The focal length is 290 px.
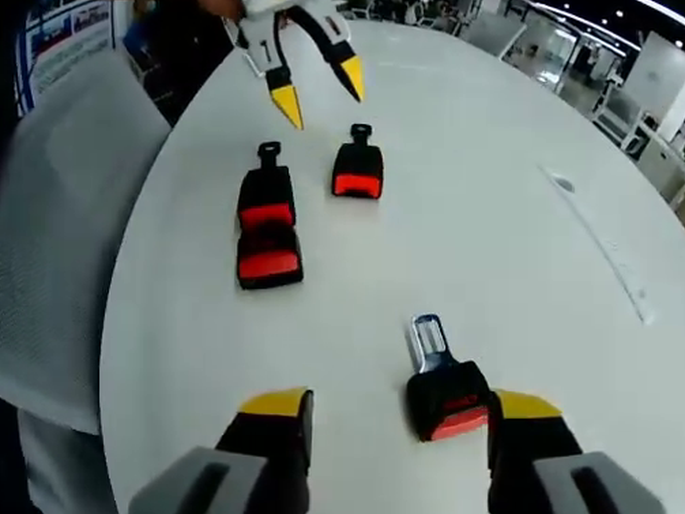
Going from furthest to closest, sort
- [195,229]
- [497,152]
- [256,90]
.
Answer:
[256,90], [497,152], [195,229]

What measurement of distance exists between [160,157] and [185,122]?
4.13 inches

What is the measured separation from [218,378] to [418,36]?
150.8 centimetres

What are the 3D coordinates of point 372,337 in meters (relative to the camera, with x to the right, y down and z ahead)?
(0.021, 0.058, 0.202)

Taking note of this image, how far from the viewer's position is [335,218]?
27.1 centimetres

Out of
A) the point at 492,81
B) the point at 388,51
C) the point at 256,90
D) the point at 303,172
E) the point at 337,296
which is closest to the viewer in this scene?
the point at 337,296

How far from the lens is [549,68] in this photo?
3.444 meters

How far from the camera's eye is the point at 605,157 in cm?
48.2

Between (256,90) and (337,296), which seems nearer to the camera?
(337,296)

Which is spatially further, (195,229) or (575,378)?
(195,229)

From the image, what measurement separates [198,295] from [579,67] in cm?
625.5

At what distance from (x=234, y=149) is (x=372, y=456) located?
1.191 ft

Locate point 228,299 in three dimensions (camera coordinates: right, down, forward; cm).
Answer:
(-9.2, 3.2, 21.6)

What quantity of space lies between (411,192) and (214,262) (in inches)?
8.29

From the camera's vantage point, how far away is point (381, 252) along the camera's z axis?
0.817ft

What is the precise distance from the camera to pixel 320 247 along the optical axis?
0.250 metres

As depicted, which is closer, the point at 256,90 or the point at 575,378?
the point at 575,378

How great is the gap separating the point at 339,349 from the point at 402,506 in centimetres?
12.0

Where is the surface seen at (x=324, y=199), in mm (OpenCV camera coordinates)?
(-19, -57, 286)

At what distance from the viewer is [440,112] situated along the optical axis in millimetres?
445

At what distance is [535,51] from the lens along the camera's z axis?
3.427 meters

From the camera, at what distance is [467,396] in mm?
147

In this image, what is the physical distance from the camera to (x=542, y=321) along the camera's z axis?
8.27 inches
